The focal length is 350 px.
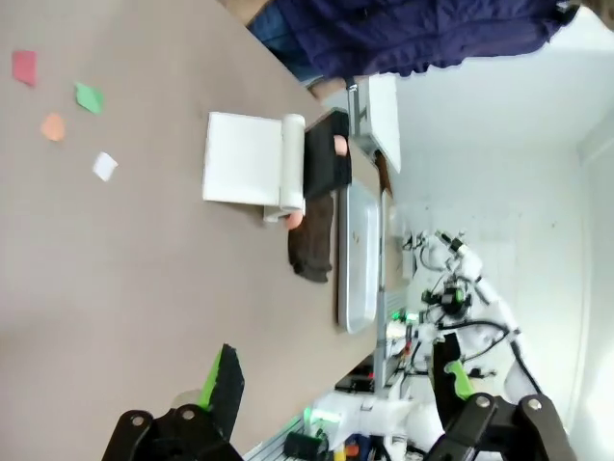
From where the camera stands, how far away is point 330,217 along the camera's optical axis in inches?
27.75

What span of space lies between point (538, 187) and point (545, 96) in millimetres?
1103

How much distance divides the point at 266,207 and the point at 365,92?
854 mm

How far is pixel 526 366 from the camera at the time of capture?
0.808m

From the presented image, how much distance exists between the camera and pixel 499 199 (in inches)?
131.13

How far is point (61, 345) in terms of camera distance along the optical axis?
0.205m

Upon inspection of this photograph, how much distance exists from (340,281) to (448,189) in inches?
127.65

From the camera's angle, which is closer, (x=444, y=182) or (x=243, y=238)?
(x=243, y=238)

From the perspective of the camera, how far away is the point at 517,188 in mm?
3254

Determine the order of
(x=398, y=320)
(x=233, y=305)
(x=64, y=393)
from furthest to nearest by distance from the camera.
(x=398, y=320) > (x=233, y=305) > (x=64, y=393)

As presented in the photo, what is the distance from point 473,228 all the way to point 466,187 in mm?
444

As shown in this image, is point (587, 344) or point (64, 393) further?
point (587, 344)

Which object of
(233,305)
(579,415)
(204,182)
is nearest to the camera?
(204,182)

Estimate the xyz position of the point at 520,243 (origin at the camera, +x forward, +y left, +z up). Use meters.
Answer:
(3.201, -2.245, -0.129)

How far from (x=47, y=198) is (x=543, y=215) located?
12.998 feet

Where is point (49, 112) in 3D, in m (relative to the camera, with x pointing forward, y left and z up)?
(0.200, 0.192, 0.089)

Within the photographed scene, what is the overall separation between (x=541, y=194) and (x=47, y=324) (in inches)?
157.51

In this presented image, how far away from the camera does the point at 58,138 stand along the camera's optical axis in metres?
0.210

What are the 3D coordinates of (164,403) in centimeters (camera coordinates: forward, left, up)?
(29.5, 14.0, -16.9)

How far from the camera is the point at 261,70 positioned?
0.486 m

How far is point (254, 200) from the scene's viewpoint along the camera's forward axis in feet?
1.257

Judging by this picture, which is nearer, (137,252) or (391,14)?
(137,252)

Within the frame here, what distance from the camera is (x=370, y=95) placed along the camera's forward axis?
3.814 feet
